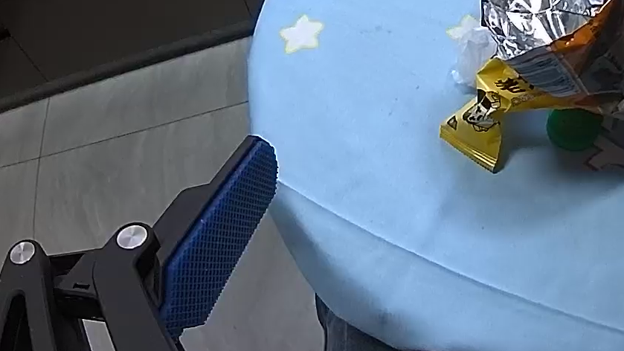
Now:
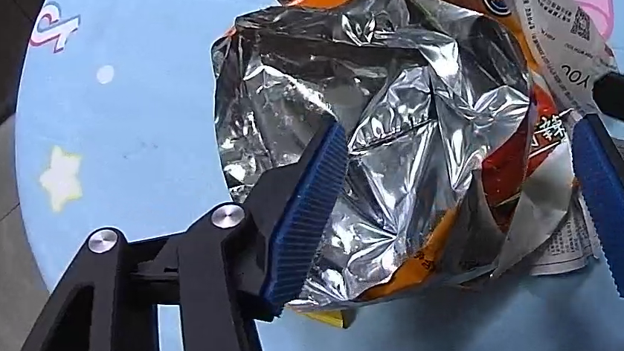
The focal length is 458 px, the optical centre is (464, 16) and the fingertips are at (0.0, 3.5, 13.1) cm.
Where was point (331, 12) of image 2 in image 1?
out of view
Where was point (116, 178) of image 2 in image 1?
[350, 44]
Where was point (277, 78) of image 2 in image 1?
out of view
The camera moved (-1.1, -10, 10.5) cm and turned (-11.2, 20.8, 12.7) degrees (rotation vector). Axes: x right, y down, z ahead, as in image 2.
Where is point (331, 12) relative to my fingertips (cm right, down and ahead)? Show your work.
Match in image 1: out of view, so can't triangulate
Depth by eye ≈ 12.8 cm
Right of the camera = (x − centre x) × depth / focal length = (331 − 464) × 12.8 / 458 = -3.7 cm
Down from the camera = (y − centre y) × depth / focal length = (12 − 16) × 12.8 / 458 = -0.1 cm
Offset = (right, down, depth) − fingertips = (-3.7, -0.1, 12.8) − (0.0, 3.5, 13.1) = (-3.7, -3.6, -0.3) cm
Between the fingers? no
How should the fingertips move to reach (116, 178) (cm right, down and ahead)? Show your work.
Match in image 1: (350, 44)
Lens distortion: too large to triangulate
Depth by eye ≈ 18.8 cm
Right of the camera ≈ -19.4 cm
Down from the camera ≈ 9.0 cm
Offset = (right, down, depth) − fingertips = (-19.4, 9.0, 18.8) − (0.0, 3.5, 13.1) = (-19.4, 5.5, 5.7) cm
Between the fingers? no
